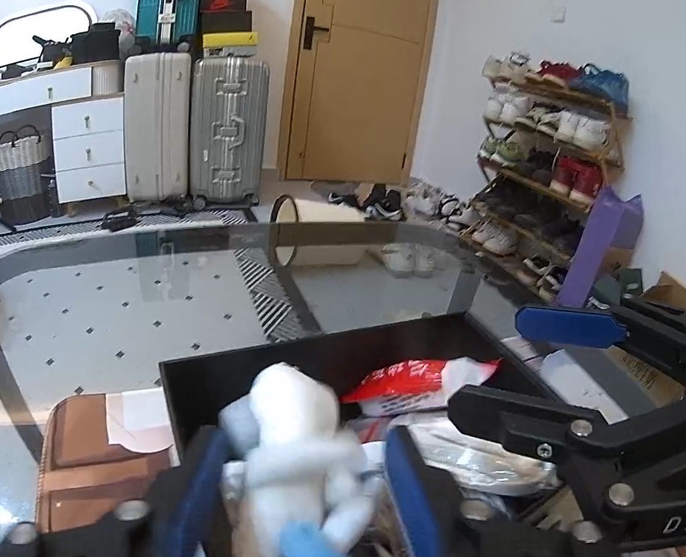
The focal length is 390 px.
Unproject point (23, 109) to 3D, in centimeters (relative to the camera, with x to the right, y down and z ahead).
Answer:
(-136.0, -82.5, 117.4)

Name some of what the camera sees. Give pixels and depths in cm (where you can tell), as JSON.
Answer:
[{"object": "glass table", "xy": [86, 318]}, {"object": "bag", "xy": [410, 375], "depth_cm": 18.4}, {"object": "brown mat", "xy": [86, 470], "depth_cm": 15.8}, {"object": "black box", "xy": [308, 350], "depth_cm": 18.2}, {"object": "white plush toy", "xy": [289, 458], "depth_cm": 11.2}]

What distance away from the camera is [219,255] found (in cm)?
42.6

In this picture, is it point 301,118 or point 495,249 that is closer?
point 495,249

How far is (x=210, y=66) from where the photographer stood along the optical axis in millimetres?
1471

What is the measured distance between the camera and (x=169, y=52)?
1.406 meters

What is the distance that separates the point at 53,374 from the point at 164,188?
5.440 feet

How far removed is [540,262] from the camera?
1.584 m

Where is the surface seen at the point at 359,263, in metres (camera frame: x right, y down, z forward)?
(0.020, -0.018, 0.468)

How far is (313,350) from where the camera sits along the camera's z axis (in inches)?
7.24

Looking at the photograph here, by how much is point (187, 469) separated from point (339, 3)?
8.268ft

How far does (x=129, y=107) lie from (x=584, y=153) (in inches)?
72.62

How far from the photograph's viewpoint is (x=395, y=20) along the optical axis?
2095 mm

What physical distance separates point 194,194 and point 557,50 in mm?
1914

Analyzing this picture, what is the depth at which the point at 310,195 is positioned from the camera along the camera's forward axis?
217.4 cm

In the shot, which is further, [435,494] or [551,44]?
[551,44]

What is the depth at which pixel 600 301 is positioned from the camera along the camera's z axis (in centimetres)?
118.2

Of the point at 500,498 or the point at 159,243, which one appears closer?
the point at 500,498
